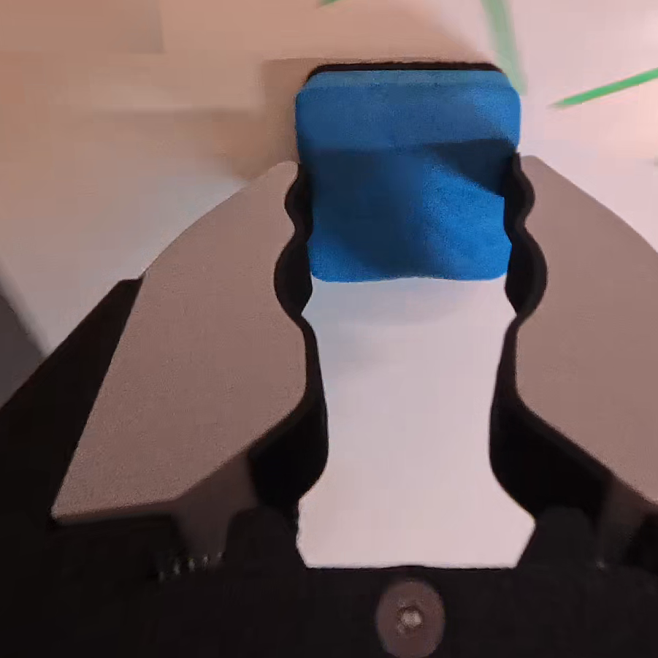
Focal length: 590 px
<question>Tell me how far into the scene the surface at [220, 515] sits, measured from the camera. [m] Just the number.</question>
<answer>0.073</answer>
<question>Of the surface at [479, 306] and the surface at [219, 513], is the latter farther from the camera? True or false?</question>
<answer>false</answer>
<question>For this image, determine the depth of the surface at [653, 96]. [m] Just the number.</question>
<answer>0.131</answer>
<question>Work out how far the surface at [399, 506] is from the camera's viewpoint. [m] Just the number.</question>
<answer>0.225</answer>
<question>distance camera the surface at [572, 366]
[m] Just the number.</question>
<answer>0.076</answer>
<question>Estimate, in the real 3D scene, the distance from the surface at [377, 158] to the surface at [572, 366]. [m] Just the number.</question>
<answer>0.071</answer>
<question>Give the depth of the surface at [377, 158] relative to the camera. [m] Just the number.</question>
<answer>0.128</answer>
<question>Estimate the real-world distance between the surface at [399, 506] and the surface at [219, 513]. [m] Just the number.</question>
<answer>0.163</answer>
